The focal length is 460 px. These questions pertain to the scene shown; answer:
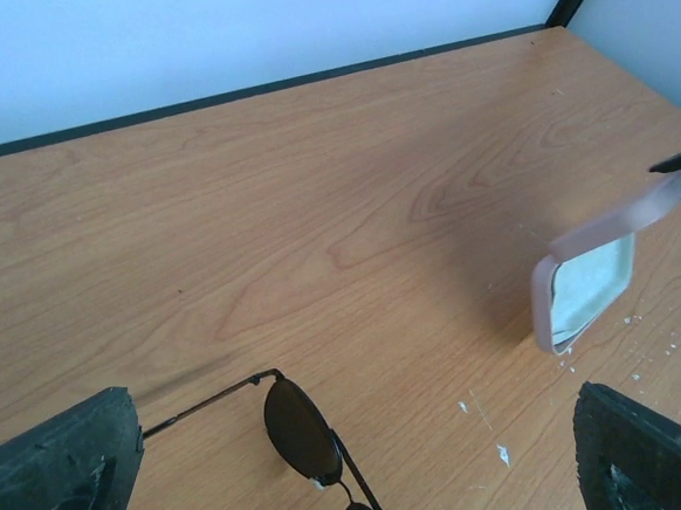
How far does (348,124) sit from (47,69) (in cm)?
26.3

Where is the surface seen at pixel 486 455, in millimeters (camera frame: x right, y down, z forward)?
(95, 131, 297)

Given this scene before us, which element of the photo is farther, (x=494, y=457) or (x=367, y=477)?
(x=494, y=457)

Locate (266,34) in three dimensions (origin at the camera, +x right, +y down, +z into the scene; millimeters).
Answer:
(-75, -224, 461)

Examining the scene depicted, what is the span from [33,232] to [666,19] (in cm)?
91.3

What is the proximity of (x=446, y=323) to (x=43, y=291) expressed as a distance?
27.6cm

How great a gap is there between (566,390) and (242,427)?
239mm

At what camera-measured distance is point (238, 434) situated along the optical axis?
0.27 meters

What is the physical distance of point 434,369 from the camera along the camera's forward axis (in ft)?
1.07

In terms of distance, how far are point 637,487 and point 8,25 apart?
0.42 meters

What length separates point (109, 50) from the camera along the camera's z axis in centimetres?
37.3

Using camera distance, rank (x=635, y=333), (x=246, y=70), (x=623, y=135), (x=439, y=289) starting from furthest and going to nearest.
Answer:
(x=623, y=135)
(x=246, y=70)
(x=635, y=333)
(x=439, y=289)

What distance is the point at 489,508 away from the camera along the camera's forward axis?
277mm

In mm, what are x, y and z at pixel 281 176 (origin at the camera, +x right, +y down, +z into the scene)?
(-51, -69, 400)

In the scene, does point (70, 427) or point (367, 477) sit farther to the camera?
point (367, 477)

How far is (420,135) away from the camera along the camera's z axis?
0.49 meters

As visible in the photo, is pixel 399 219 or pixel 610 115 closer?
pixel 399 219

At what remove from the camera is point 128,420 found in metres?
0.09

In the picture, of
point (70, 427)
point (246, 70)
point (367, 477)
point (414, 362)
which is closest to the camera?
point (70, 427)

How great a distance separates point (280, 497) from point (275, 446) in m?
0.03

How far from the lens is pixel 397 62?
58.0 cm

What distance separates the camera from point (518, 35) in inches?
28.55

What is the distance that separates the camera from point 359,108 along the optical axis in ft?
1.61
